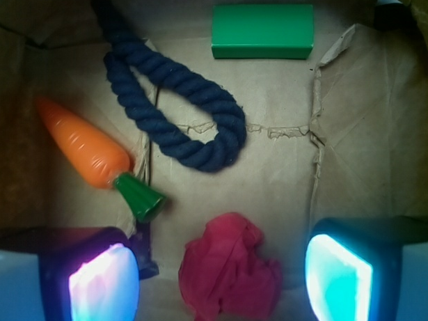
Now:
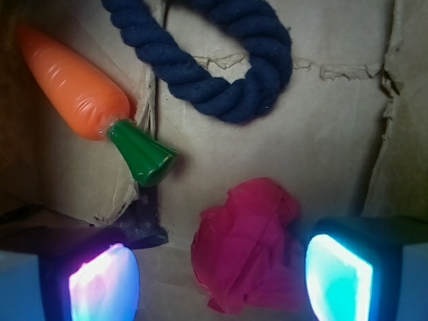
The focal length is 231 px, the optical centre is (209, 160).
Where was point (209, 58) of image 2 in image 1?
[189, 126]
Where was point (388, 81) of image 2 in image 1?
[314, 137]
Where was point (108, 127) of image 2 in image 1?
[114, 178]
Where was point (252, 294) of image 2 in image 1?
[226, 299]
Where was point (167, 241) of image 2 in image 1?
[158, 273]
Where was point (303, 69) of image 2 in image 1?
[256, 132]
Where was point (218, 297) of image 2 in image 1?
[200, 307]
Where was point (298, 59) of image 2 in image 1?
[252, 125]
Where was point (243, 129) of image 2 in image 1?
[216, 176]
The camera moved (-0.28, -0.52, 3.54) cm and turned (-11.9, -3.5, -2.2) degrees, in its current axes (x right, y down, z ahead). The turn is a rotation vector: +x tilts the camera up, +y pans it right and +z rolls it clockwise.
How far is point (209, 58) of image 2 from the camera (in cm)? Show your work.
Match in image 1: (189, 126)
Lens distortion: small
Corrected for the turn = (189, 126) rotated by (11.9, 3.5, 2.2) degrees = (205, 74)
Parallax in y = 74 − 58 = 16 px
Pixels from centre = 74 − 160 = -86 px
Depth = (focal length × move down − pixels from centre × move ahead) ÷ parallax = (231 × (-0.52) − (-86) × 3.54) ÷ 16 = (-120.12 − (-304.44)) ÷ 16 = 184.32 ÷ 16 = 11.5 cm
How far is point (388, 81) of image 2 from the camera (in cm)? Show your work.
Match in image 1: (314, 137)
Lens distortion: too large to triangulate
Depth ≈ 9.2 cm
